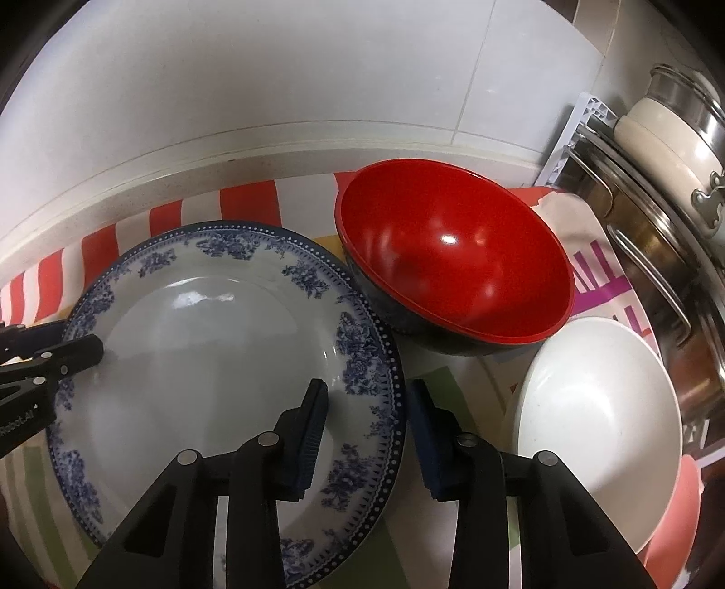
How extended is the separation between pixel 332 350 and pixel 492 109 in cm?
26.6

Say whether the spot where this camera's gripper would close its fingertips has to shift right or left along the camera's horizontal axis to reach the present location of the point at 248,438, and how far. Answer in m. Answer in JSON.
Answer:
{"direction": "left", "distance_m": 0.056}

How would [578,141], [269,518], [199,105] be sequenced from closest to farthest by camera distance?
[269,518]
[199,105]
[578,141]

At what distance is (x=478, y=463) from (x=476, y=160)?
0.270 meters

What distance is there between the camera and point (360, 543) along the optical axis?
0.084 metres

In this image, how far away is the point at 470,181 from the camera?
0.493ft

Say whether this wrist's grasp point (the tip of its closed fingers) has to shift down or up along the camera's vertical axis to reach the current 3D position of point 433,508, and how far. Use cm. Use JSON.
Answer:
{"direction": "down", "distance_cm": 5.6}

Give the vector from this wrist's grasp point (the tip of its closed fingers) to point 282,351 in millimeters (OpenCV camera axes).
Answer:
(-45, -16, 10)

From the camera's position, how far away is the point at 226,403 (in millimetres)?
119

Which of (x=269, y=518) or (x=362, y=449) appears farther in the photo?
(x=362, y=449)

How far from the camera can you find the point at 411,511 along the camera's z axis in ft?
0.341

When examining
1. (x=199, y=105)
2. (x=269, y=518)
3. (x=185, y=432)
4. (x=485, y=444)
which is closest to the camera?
(x=269, y=518)

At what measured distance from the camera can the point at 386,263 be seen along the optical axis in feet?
0.505

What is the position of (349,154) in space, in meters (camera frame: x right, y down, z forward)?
(-0.014, -0.126, 0.198)

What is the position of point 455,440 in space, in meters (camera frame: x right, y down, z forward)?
(0.027, 0.039, 0.075)

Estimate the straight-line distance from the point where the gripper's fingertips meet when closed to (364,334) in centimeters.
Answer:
2.7

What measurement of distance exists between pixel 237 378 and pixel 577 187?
36.4cm

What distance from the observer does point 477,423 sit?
132 millimetres

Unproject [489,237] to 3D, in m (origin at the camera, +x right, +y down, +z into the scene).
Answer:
(0.075, -0.046, 0.157)

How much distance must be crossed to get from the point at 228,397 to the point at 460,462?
4.25 inches

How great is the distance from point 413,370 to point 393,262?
0.061 metres

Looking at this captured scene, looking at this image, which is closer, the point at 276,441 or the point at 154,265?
the point at 276,441

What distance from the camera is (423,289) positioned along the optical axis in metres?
0.158

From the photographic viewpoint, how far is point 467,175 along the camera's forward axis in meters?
0.149

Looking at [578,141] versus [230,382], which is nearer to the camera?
[230,382]

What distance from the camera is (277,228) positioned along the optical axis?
165 mm

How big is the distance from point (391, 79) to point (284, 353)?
214 mm
